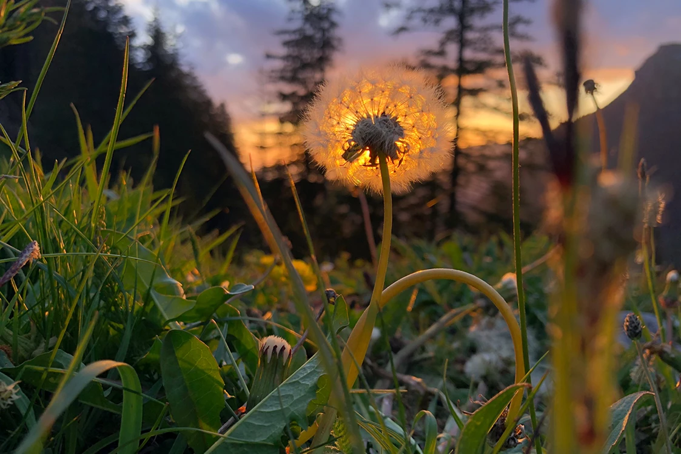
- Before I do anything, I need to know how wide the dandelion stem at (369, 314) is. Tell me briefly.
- Around 0.3 centimeters across.
